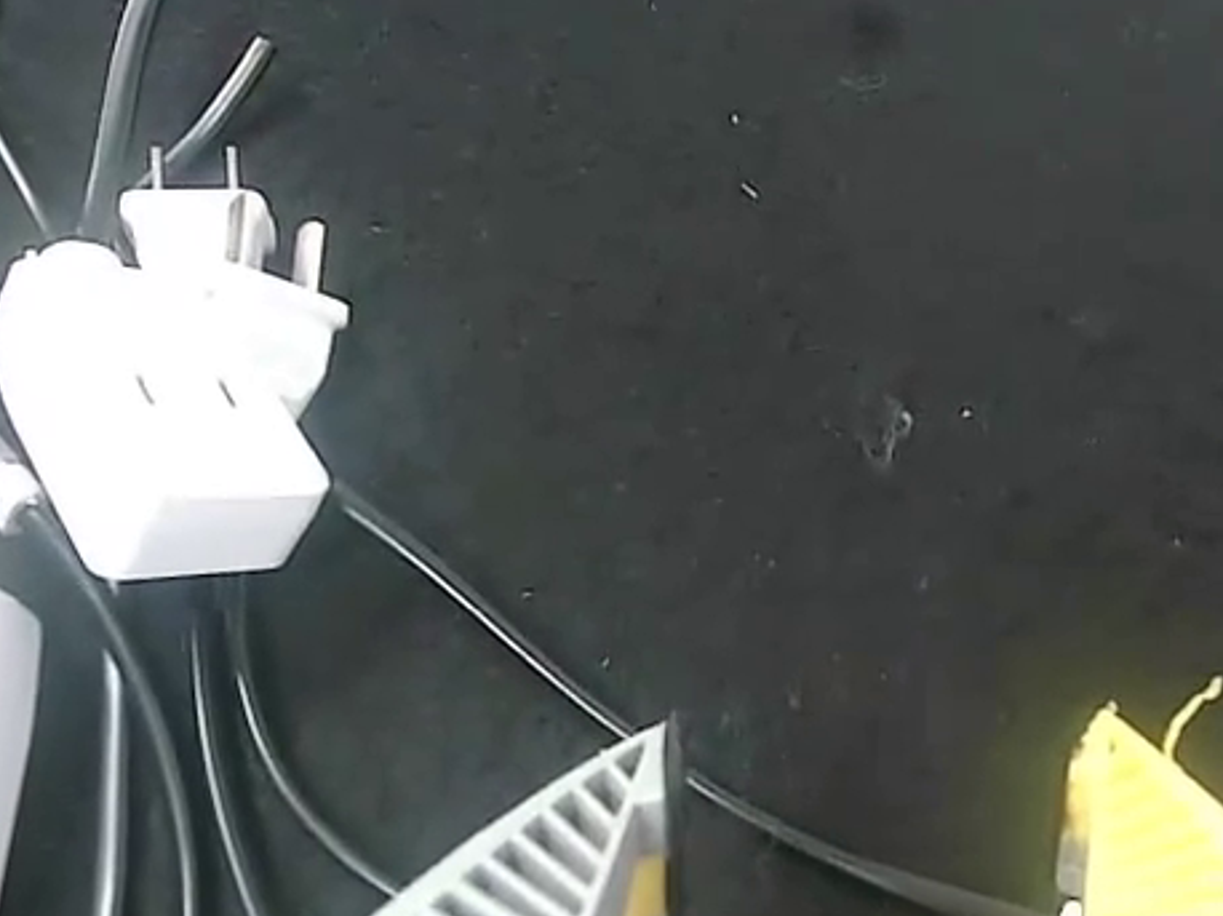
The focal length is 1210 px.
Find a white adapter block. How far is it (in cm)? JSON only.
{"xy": [174, 466], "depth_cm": 16.9}
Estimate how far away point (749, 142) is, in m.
0.259
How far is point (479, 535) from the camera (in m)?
0.208
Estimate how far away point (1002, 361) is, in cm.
23.9
